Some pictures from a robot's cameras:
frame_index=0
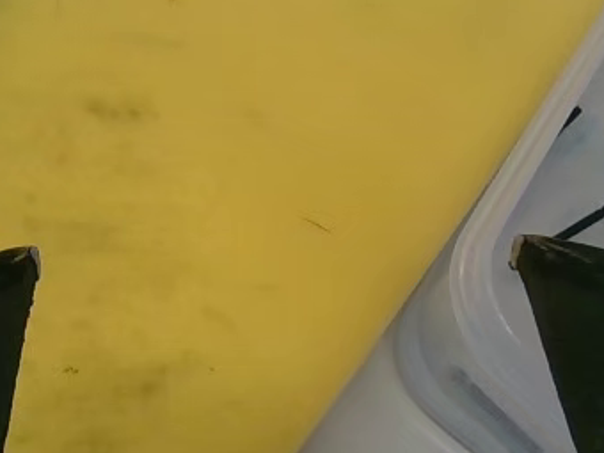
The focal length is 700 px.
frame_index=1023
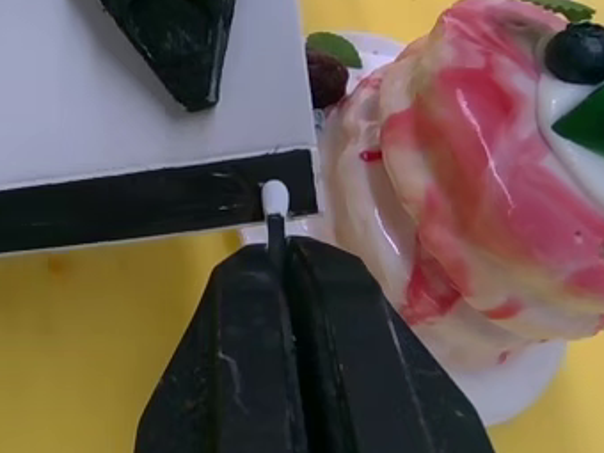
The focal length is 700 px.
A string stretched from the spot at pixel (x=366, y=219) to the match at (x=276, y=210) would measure 0.07 meters.
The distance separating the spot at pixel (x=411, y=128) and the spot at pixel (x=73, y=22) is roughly 0.09 meters.
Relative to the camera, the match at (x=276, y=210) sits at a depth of 0.11 meters.
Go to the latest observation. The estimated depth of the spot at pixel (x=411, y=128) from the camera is 0.17 meters.
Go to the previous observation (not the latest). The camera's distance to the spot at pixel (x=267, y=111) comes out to 0.23 meters.
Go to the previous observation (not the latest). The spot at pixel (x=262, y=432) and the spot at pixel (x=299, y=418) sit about 0.01 meters from each other.
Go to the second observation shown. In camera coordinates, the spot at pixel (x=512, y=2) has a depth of 0.18 meters.
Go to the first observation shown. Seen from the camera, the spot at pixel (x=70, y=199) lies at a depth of 0.20 meters.
